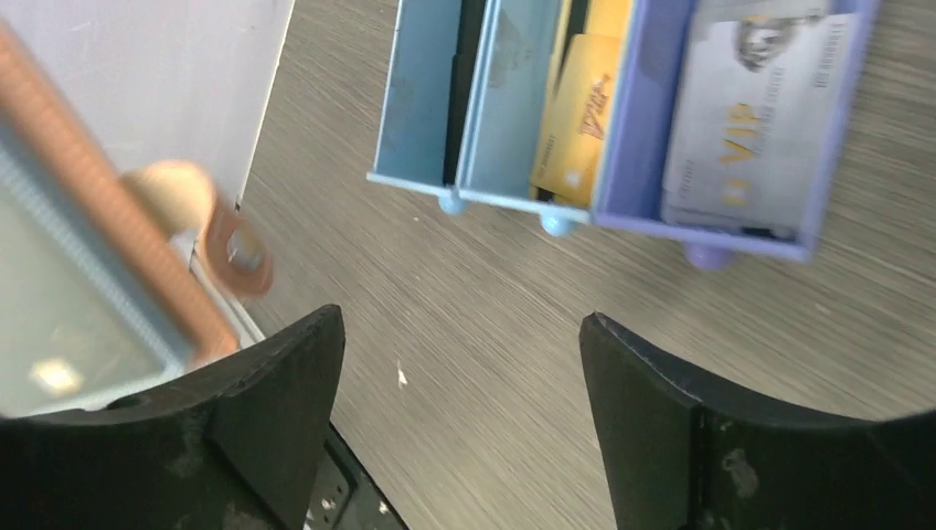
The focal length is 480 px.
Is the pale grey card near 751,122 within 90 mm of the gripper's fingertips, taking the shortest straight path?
no
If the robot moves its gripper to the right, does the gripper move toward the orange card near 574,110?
yes
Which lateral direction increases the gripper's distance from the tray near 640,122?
left
